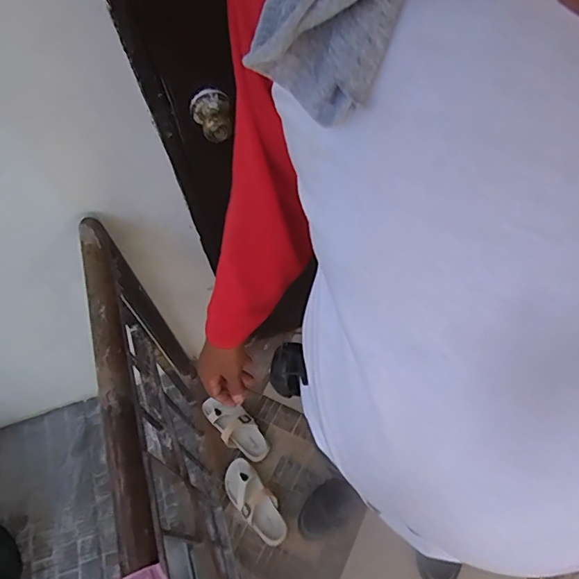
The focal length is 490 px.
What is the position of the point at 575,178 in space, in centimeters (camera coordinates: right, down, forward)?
(10.0, -3.9, 17.0)

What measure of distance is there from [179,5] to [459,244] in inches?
28.44

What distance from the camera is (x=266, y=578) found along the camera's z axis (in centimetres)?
125.4

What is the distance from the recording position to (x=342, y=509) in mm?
1380

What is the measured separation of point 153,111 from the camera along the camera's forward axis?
0.78 m

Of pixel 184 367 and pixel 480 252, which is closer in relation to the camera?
pixel 480 252

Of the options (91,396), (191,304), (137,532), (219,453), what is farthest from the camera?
(91,396)

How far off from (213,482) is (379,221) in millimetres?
1271

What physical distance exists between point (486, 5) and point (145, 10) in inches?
26.29

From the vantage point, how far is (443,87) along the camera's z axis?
0.19 metres

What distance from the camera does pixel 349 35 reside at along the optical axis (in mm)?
189

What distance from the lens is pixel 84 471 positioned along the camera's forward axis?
141.2 cm

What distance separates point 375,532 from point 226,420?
520 millimetres

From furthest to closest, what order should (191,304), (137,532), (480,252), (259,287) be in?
1. (191,304)
2. (137,532)
3. (259,287)
4. (480,252)

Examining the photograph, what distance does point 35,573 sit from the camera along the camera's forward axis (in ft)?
4.09

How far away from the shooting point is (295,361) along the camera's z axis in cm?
60.0

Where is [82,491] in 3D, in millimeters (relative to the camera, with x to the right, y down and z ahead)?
(-588, 577, 1387)

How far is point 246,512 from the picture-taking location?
1337 millimetres

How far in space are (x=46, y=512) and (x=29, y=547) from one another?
0.09 m

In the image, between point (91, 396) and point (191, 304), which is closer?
point (191, 304)

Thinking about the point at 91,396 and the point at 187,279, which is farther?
the point at 91,396

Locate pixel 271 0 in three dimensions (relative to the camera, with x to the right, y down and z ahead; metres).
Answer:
(-0.007, -0.117, 0.197)

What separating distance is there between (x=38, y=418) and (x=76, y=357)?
29.9 centimetres
